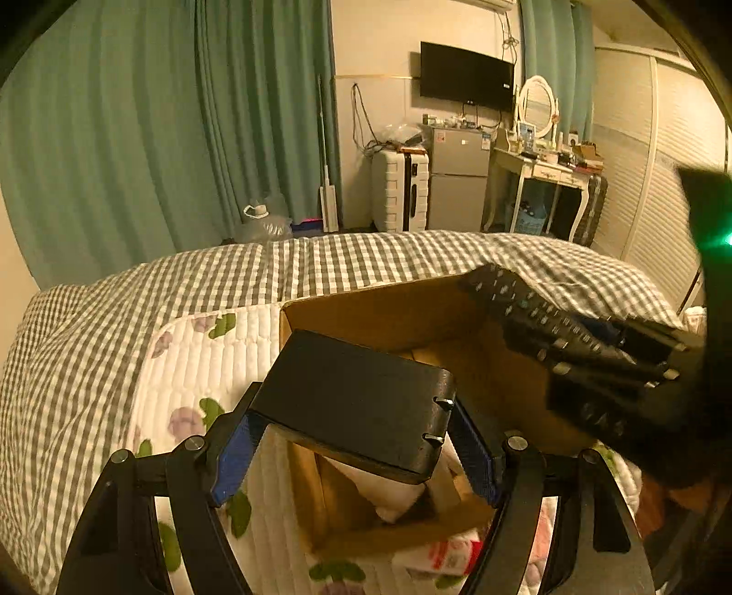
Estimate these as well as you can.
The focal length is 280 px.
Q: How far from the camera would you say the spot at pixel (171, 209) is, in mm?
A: 1163 millimetres
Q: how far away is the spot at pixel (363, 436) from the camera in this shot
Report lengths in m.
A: 0.080 metres
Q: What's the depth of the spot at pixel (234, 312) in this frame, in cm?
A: 34.4 centimetres
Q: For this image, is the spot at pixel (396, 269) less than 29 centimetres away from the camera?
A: No
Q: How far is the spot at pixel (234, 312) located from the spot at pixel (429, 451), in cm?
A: 32.7 centimetres
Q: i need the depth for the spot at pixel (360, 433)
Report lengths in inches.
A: 3.2 inches
